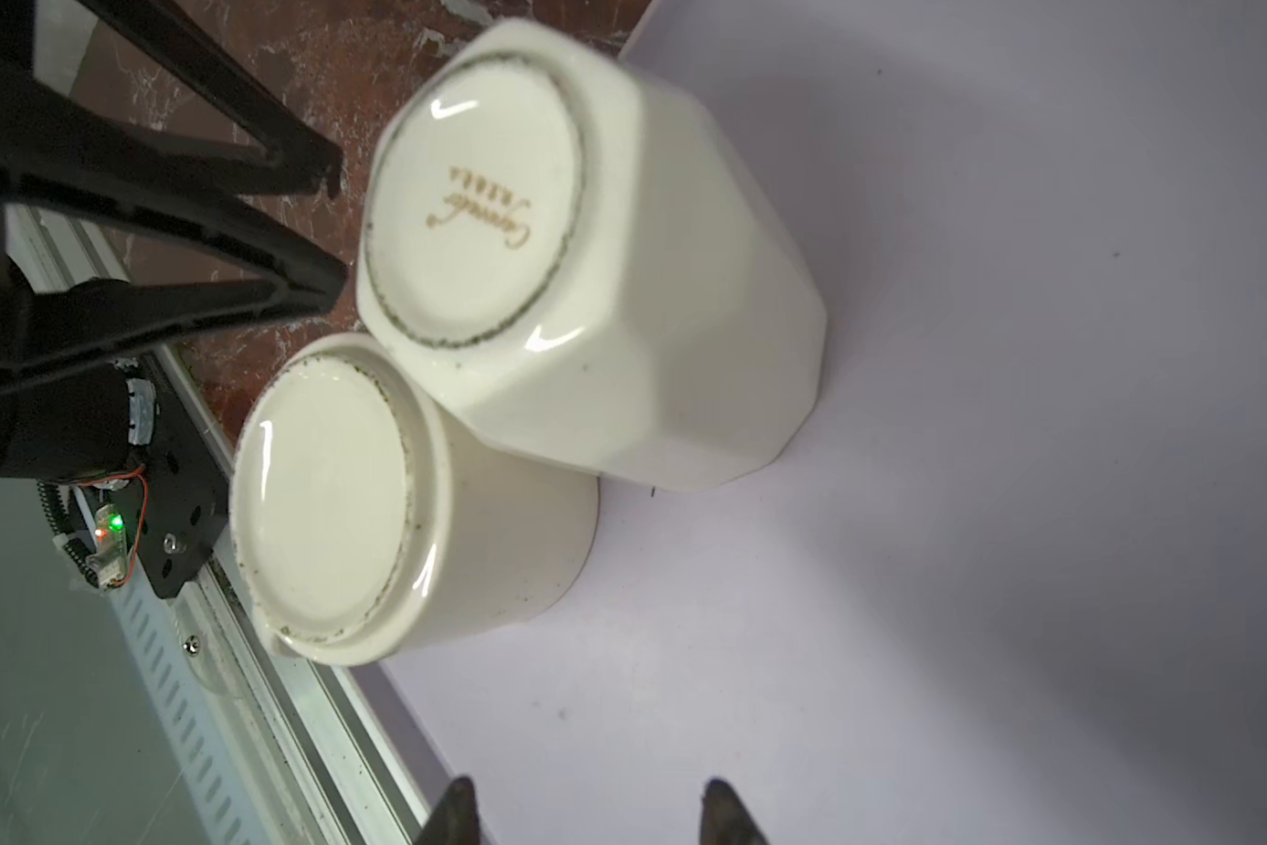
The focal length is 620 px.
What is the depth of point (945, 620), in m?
0.16
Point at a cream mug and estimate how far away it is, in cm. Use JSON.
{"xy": [587, 291], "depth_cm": 9.1}
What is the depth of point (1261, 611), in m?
0.13
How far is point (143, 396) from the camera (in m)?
0.33
